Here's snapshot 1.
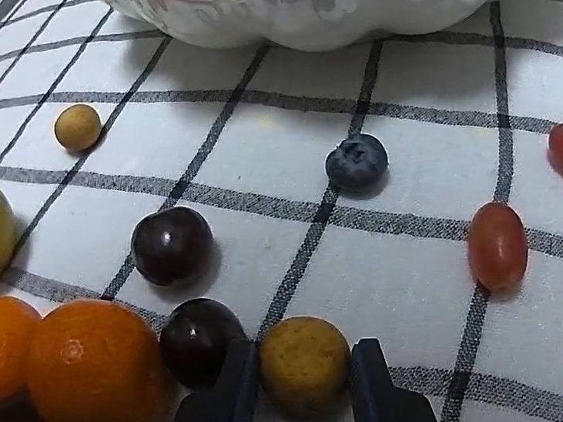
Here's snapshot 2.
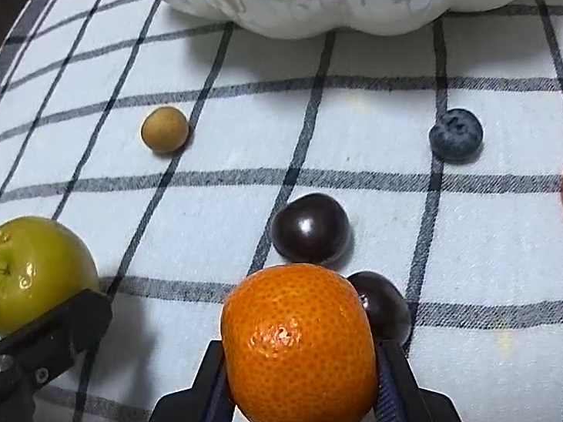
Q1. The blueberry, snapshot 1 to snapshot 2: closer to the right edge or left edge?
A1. right edge

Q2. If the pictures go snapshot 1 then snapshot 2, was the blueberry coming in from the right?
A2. no

